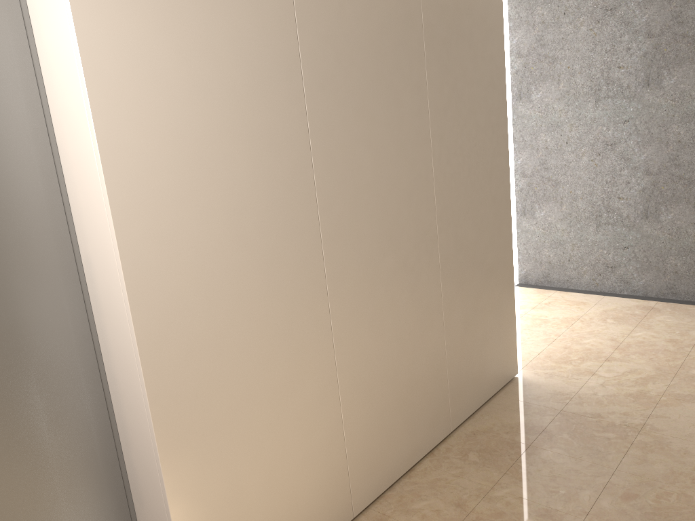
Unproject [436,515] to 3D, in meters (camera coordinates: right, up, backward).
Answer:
(0.37, -1.06, -2.51)

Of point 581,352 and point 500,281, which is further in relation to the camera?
point 581,352

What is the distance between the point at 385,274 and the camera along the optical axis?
257 centimetres

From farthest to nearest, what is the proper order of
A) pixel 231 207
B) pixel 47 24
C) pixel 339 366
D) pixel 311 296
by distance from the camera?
pixel 339 366
pixel 311 296
pixel 231 207
pixel 47 24

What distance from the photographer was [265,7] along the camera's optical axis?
196cm

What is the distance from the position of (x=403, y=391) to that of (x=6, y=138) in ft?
6.16

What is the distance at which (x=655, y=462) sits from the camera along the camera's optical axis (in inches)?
107

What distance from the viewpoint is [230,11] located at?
1.86 meters

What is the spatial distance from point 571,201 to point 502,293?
1997mm

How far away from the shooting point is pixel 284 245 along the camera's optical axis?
6.91ft

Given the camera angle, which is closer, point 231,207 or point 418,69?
point 231,207

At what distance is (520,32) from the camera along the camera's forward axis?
16.3ft

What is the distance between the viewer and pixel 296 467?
224 centimetres

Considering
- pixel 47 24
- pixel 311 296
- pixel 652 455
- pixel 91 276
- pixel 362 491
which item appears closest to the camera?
pixel 47 24

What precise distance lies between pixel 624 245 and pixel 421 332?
2.81 meters

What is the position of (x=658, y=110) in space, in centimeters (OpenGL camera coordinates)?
(231, 111, -446)

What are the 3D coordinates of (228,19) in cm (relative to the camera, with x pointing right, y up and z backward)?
(-37, 74, -186)

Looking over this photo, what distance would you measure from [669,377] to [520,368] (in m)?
0.83

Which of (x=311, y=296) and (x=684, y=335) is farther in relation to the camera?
(x=684, y=335)

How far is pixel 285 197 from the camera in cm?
209

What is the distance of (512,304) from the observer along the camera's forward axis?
357 cm

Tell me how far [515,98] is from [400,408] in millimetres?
3377

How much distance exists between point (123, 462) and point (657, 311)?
3.99 meters
